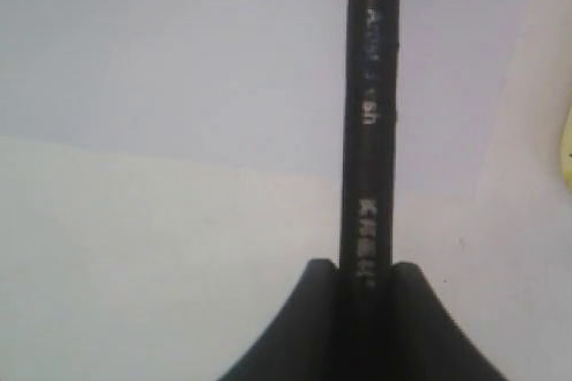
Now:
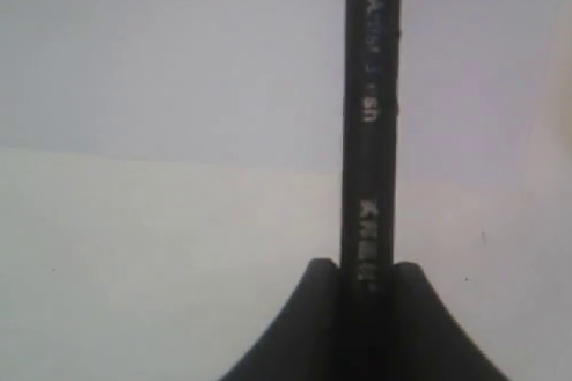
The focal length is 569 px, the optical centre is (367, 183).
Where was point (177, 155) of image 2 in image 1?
[178, 161]
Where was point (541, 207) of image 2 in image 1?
[516, 217]
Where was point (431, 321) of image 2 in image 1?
on the gripper
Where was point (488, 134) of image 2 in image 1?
[467, 149]
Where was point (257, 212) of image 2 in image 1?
[251, 215]
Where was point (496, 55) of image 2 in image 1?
[476, 75]
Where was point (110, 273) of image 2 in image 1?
[113, 269]
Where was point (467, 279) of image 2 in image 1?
[446, 282]
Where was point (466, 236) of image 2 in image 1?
[445, 242]
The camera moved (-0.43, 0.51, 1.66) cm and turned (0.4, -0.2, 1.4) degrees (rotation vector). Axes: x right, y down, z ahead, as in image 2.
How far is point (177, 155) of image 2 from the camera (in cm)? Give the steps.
Match in image 1: (178, 161)
Lens distortion: small
Corrected for the turn = (178, 161) rotated by (-0.4, 0.2, -1.4) degrees = (180, 170)
Disparity in y = 170 - 155 = 15 px
Pixels from centre = 170 - 183 = -13 px
Depth = (focal length * move down - pixels from centre * move ahead) / disparity = (569 * 0.51 - (-13) * 1.66) / 15 = (290.19 - (-21.58)) / 15 = 311.77 / 15 = 20.8 cm
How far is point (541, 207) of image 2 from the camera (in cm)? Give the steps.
Match in image 1: (516, 217)
Lens distortion: small
Corrected for the turn = (516, 217) rotated by (-0.4, 0.2, -1.4) degrees = (519, 217)
Disparity in x = 519 - 541 = -22 px
Pixels from centre = 519 - 367 = 152 px
Depth = (focal length * move right - pixels from centre * move ahead) / disparity = (569 * (-0.43) - 152 * 1.66) / (-22) = (-244.67 - 252.32) / (-22) = -496.99 / (-22) = 22.6 cm
